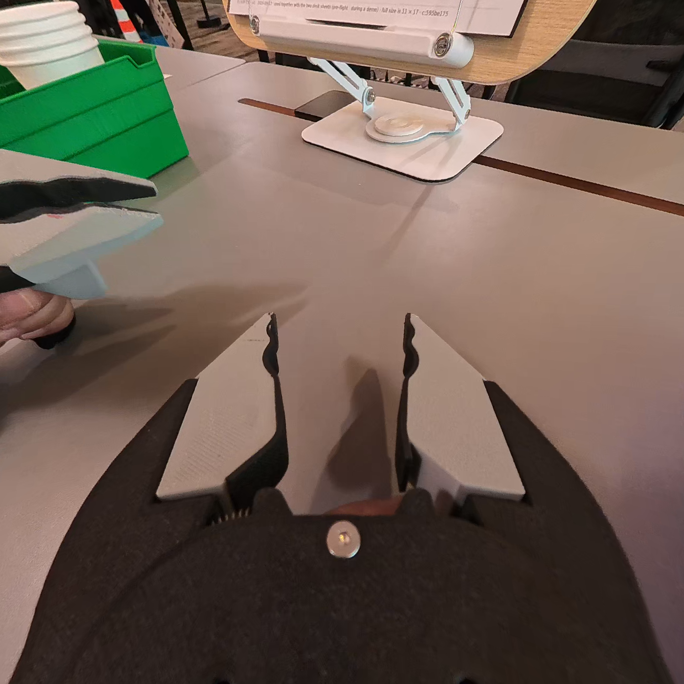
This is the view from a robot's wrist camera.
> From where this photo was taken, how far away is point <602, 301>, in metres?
about 0.209 m
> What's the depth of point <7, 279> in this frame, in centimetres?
about 12.4 cm
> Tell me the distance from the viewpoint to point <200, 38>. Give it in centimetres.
about 400.0 cm
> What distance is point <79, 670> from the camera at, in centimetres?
about 3.7 cm
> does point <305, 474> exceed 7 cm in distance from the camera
yes
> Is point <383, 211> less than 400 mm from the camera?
yes
